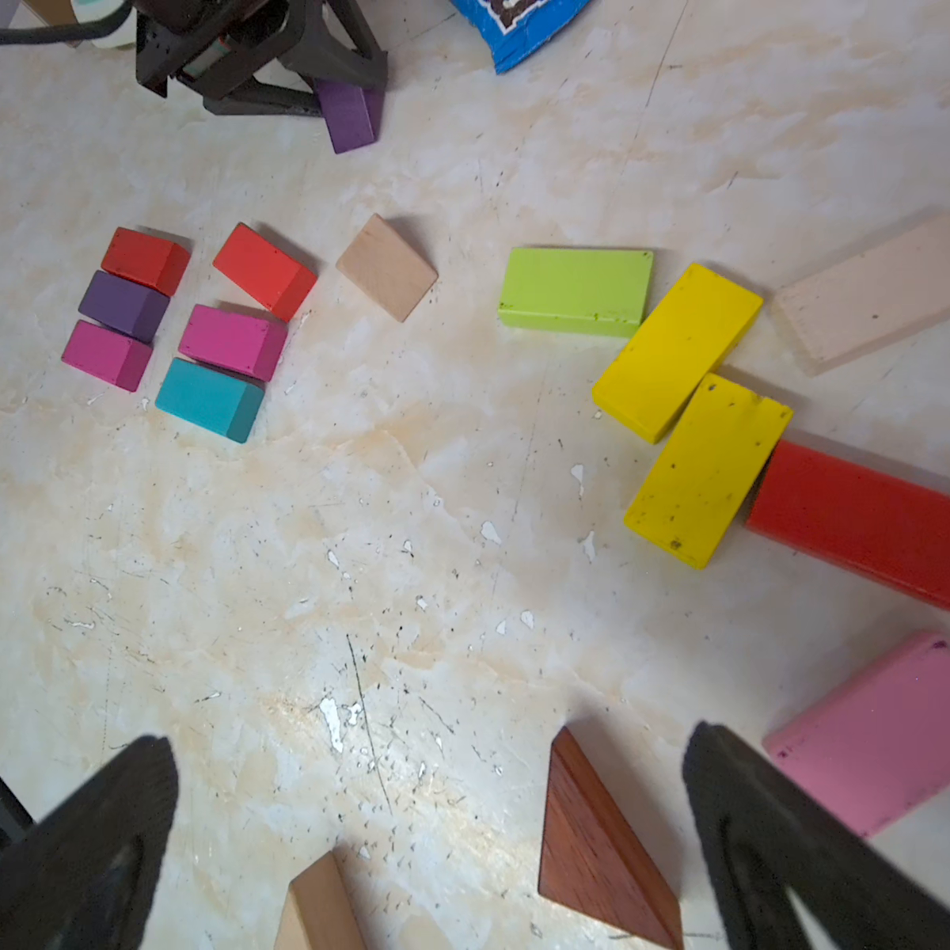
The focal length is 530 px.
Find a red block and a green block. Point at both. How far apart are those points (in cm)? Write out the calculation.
Red block: pixel (871, 522), depth ≈ 16.8 cm
Green block: pixel (575, 291), depth ≈ 22.2 cm
Offset in the image plane ≈ 11.5 cm
Depth offset = 22.2 - 16.8 = 5.4 cm
Straight-line distance = √(offset in the image plane² + depth offset²) = √(11.5² + 5.4²) = 12.7 cm
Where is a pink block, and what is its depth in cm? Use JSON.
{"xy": [908, 727], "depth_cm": 15.4}
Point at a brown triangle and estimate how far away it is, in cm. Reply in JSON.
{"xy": [602, 875], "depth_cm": 16.1}
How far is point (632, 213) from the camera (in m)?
0.236
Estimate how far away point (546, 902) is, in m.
0.191
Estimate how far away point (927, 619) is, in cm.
16.9
